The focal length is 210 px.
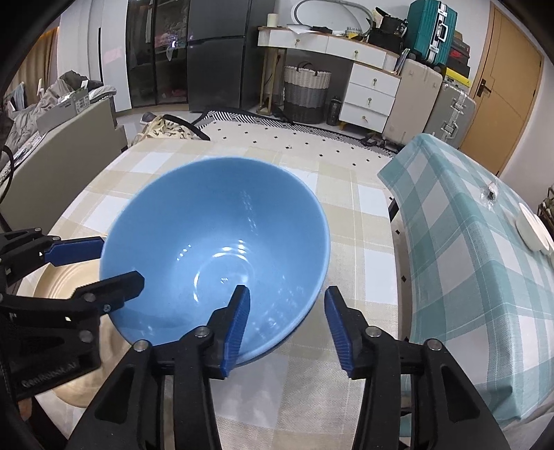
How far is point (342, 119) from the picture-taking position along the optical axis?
1.362 m

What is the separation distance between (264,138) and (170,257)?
46.74 inches

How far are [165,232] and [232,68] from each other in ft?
5.175

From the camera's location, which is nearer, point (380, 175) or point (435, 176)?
point (435, 176)

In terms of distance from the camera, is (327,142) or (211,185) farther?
(327,142)

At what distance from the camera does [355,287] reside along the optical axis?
23.4 cm

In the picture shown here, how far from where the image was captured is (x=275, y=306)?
166 millimetres

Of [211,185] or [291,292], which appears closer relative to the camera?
[291,292]

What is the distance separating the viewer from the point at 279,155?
0.394 metres

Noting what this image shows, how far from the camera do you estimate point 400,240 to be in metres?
0.805

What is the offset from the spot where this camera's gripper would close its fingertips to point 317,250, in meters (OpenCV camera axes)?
(0.019, -0.029, 0.009)

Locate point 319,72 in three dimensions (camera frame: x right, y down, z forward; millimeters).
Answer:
(219, -1129, 1098)

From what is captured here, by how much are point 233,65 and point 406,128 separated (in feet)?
4.440

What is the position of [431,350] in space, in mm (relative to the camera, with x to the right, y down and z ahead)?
(56, 43, 59)

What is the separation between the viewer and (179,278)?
0.180 metres

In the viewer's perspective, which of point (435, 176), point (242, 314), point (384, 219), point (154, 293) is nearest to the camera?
point (242, 314)

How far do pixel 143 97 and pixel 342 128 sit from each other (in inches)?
76.55

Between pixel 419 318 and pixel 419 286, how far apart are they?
0.063 metres

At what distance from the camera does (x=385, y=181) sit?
0.566m

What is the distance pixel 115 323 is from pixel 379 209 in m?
0.367

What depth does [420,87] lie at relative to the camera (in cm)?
95.6

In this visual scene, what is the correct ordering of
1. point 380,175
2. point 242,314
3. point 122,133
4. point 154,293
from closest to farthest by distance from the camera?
point 242,314
point 154,293
point 380,175
point 122,133

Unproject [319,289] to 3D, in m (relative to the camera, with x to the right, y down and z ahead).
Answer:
(0.017, 0.027, 0.109)

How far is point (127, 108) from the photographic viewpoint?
4.765 feet

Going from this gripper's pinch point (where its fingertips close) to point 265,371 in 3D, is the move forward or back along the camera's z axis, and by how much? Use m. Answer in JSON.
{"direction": "forward", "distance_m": 0.039}

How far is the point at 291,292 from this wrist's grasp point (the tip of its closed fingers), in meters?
0.032

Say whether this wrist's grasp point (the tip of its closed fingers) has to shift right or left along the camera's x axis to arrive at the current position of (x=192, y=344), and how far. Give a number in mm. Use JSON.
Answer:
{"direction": "left", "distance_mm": 36}
